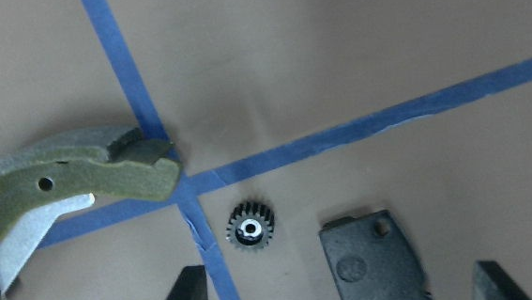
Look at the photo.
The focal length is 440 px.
Q1. how much sideways and how much vertical for the gripper to target the gear
In inches, please.
A1. Left by 1.5 inches and up by 0.0 inches.

Q2. what's the forward distance to the gear from the fingertips along the tool axis
In inches, please.
A2. About 1.8 inches.

